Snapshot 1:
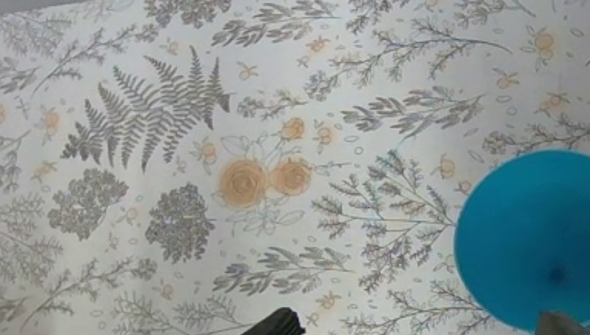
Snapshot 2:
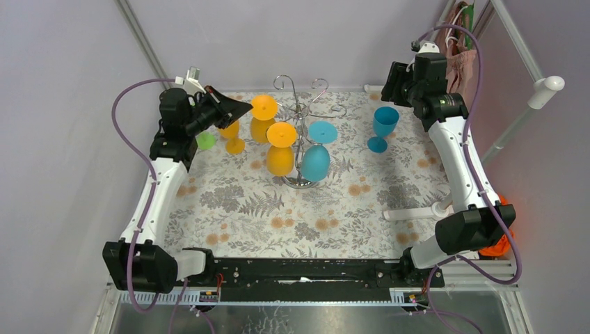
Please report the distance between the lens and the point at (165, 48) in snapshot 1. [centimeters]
60 cm
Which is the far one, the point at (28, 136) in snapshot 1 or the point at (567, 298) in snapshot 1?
the point at (28, 136) in snapshot 1
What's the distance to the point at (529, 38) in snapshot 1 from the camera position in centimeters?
48 cm
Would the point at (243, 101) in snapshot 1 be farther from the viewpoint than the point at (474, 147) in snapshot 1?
yes
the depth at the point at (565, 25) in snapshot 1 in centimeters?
47 cm
